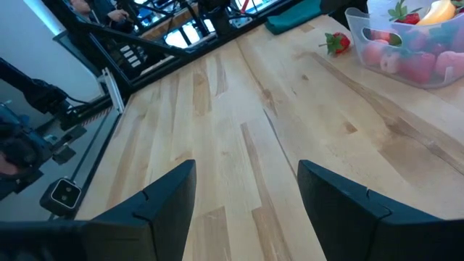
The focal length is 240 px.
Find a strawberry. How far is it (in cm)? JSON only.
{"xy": [337, 40], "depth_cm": 39.2}
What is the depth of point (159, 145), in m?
0.444
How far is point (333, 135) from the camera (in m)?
0.279
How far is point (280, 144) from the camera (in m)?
0.306
